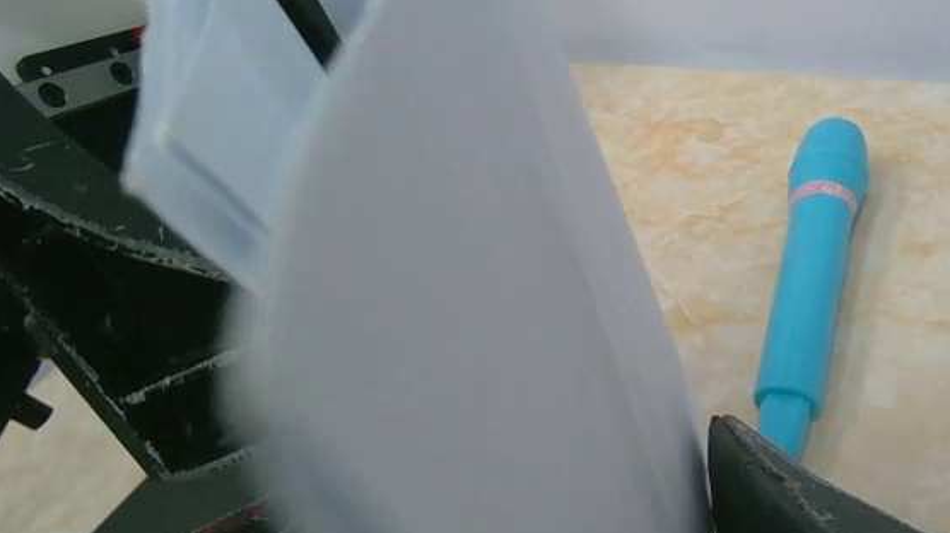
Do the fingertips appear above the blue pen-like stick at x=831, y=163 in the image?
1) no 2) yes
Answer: 1
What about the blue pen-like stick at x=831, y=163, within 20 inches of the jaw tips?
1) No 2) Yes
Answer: 2
